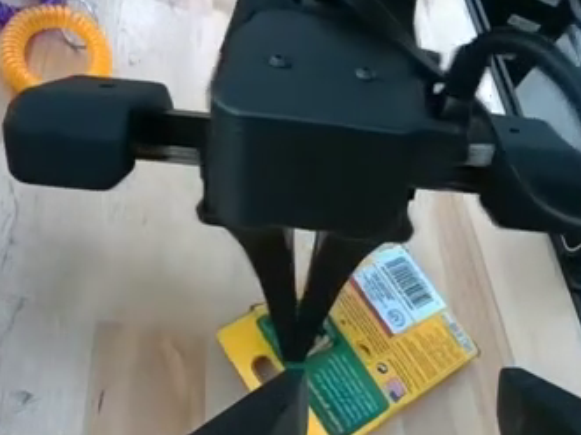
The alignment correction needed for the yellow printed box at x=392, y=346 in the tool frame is 0.3 inches right and 2.5 inches down.
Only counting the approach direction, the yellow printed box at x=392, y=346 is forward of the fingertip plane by 5.9 inches.
